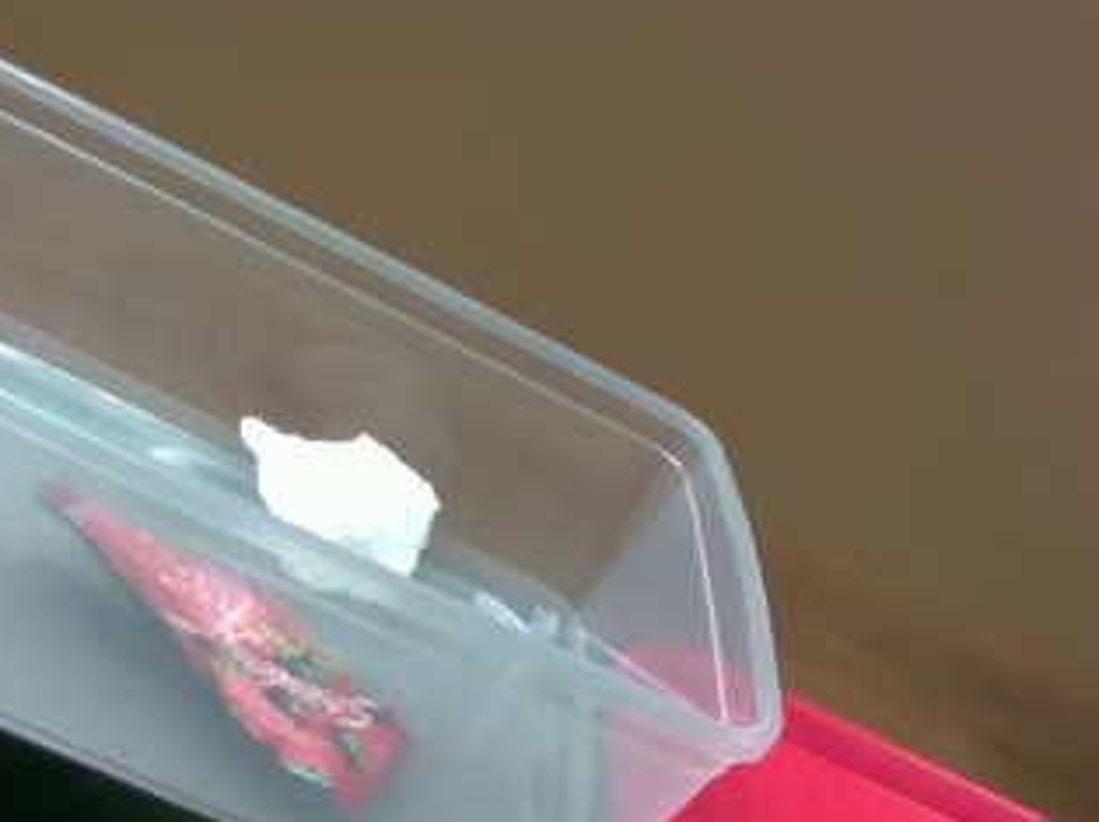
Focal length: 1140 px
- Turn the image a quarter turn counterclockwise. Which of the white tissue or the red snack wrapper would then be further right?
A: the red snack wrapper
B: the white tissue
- A
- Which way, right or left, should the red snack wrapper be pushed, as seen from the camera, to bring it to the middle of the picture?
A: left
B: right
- B
